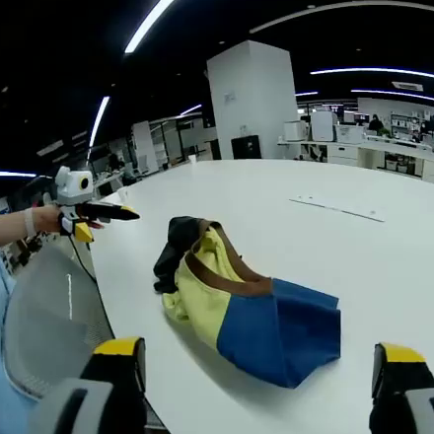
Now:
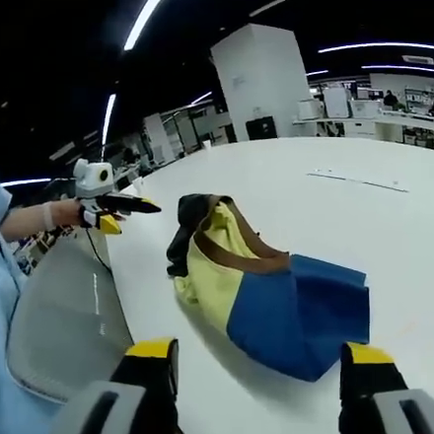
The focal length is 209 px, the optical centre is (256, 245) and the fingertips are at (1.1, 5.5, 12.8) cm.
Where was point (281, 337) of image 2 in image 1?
[264, 353]
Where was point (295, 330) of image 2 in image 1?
[277, 347]
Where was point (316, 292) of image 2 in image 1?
[294, 314]
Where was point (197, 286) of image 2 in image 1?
[188, 305]
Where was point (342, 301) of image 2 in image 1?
[317, 322]
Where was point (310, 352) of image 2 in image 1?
[290, 366]
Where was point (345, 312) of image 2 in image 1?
[320, 332]
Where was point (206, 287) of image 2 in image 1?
[196, 306]
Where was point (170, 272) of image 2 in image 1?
[157, 288]
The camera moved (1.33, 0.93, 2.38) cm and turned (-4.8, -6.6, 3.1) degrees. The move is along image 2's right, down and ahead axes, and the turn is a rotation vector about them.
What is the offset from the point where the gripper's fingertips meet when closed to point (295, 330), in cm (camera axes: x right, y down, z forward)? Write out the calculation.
Match in image 1: (277, 347)
Lens distortion: too large to triangulate
Estimated depth ≈ 14.7 cm
Right of the camera ≈ 3.0 cm
Down from the camera ≈ 6.5 cm
From the fingertips = (right, down, depth) - fingertips = (3.0, 6.5, 14.7) - (1.1, 5.5, 12.8) = (1.9, 1.0, 1.9) cm
Between the fingers? no
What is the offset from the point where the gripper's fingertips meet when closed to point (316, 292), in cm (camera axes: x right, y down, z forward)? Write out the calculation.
Match in image 1: (294, 314)
Lens distortion: small
Without the rotation = (294, 314) rotated by (4.8, 6.6, -3.1) degrees = (322, 294)
Parallax in x = 322 - 316 = 6 px, too small to triangulate
Estimated depth ≈ 19.0 cm
Right of the camera ≈ 5.7 cm
Down from the camera ≈ 4.5 cm
From the fingertips = (right, down, depth) - fingertips = (5.7, 4.5, 19.0) - (1.1, 5.5, 12.8) = (4.6, -1.0, 6.2) cm
Between the fingers? no
